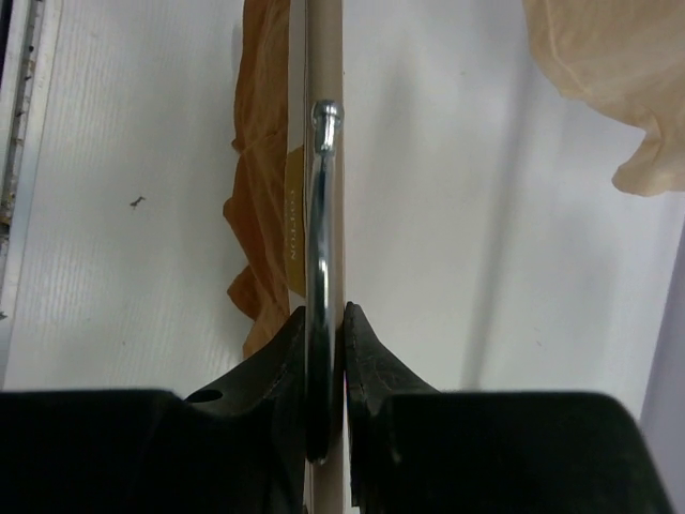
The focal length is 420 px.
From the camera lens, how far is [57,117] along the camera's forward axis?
12.34 inches

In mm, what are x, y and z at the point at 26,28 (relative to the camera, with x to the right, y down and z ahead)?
(-232, -169, 306)

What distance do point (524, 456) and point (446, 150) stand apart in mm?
414

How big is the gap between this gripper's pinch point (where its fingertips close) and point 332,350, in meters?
0.03

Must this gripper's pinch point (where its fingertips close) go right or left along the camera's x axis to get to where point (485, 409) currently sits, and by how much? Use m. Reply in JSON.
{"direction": "right", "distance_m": 0.016}

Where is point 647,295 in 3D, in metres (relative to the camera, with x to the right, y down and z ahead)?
(0.378, 0.043, 0.523)

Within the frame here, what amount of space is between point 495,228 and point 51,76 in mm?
411

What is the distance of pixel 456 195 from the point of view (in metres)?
0.42

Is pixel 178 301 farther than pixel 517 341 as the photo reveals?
No

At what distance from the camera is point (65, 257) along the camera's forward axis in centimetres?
32.4

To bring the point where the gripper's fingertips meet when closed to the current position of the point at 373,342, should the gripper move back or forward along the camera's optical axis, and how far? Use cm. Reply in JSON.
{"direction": "back", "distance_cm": 4.3}

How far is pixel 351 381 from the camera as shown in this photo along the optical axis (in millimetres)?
84

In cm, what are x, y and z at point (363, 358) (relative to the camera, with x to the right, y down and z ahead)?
(0.4, 2.2, 9.5)

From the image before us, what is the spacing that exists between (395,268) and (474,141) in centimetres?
15.2

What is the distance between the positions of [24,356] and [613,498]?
0.40 m

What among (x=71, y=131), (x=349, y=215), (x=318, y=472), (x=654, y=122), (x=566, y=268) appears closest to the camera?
(x=318, y=472)

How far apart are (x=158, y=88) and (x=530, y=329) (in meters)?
0.44

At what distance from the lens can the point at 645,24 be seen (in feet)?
0.72

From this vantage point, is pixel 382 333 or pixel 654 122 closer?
pixel 654 122

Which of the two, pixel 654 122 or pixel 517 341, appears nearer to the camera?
pixel 654 122

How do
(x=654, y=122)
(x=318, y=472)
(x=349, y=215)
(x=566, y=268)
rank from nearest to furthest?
(x=318, y=472) → (x=654, y=122) → (x=349, y=215) → (x=566, y=268)

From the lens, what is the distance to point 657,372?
0.54 m

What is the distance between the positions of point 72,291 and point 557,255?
0.47 metres

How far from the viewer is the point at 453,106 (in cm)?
41.4

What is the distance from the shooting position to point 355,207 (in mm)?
392

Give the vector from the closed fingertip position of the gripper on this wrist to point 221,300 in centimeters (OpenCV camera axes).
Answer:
(-10.1, 1.5, 21.4)

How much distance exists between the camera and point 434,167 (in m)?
0.41
